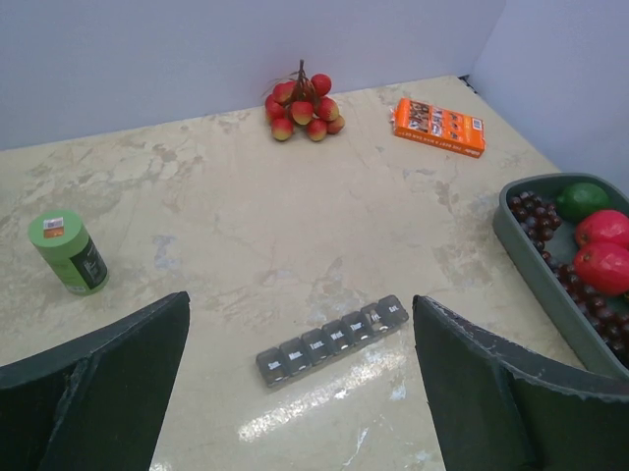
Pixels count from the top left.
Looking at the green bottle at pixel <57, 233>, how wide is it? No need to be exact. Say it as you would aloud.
five centimetres

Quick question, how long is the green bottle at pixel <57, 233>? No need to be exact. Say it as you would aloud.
eleven centimetres

